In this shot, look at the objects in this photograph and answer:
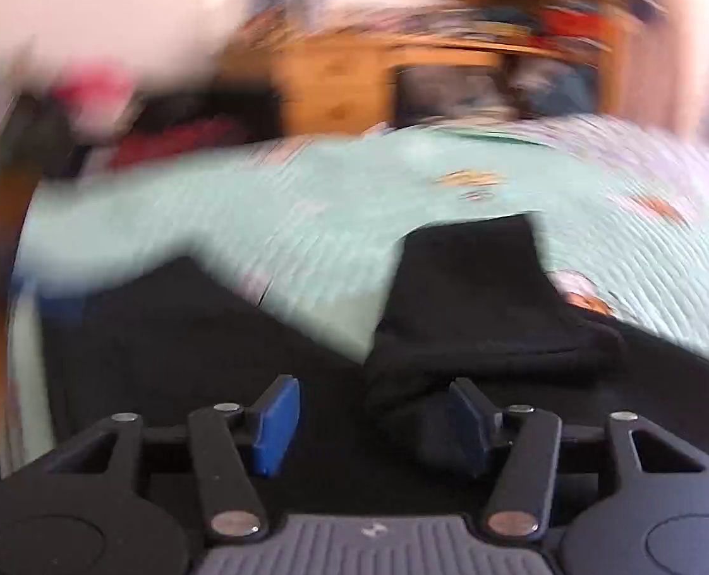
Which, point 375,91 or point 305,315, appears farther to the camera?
point 375,91

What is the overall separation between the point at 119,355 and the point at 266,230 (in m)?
0.252

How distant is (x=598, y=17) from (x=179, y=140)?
183.5 centimetres

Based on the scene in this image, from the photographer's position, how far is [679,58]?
5.195 feet

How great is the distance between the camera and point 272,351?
1.137 feet

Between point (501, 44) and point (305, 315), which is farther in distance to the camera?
point (501, 44)

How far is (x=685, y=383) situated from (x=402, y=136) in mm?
766

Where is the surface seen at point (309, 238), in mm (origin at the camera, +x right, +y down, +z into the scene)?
(-51, -55, 529)

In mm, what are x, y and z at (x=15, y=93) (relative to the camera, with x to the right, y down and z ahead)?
(-1117, -619, 1150)

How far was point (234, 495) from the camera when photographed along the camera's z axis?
65 mm

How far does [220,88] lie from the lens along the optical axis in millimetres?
1429

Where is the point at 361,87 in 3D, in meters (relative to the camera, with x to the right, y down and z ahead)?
(0.017, -0.675, 1.495)

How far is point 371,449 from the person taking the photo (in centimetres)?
23.4

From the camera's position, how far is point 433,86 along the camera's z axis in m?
2.112

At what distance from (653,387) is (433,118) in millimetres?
1964

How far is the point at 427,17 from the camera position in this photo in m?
2.033

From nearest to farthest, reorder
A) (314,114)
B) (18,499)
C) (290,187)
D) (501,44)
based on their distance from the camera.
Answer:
1. (18,499)
2. (290,187)
3. (314,114)
4. (501,44)

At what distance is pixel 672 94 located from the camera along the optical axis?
1.692 meters

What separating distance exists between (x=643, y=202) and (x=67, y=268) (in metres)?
0.823

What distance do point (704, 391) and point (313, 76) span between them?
137.9cm

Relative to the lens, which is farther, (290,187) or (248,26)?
(248,26)

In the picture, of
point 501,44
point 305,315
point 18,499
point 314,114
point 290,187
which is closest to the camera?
point 18,499

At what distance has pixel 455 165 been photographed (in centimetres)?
77.4
